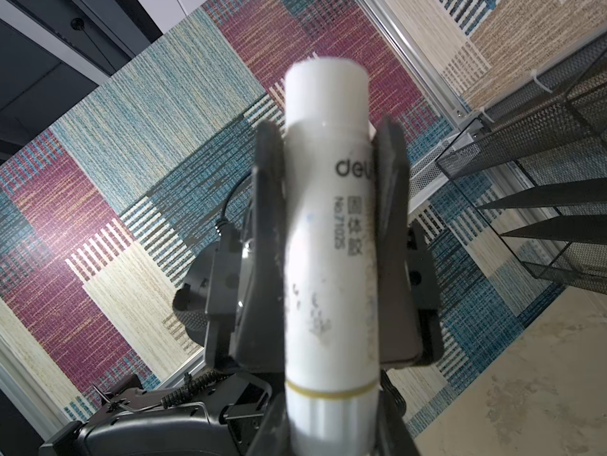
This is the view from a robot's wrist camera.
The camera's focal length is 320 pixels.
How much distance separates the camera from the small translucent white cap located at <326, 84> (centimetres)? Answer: 7.9 cm
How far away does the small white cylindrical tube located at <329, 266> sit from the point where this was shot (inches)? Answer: 3.0 in
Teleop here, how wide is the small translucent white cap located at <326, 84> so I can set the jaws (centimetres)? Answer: 2.1 cm
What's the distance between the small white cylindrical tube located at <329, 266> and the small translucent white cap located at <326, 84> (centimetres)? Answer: 4.1 cm
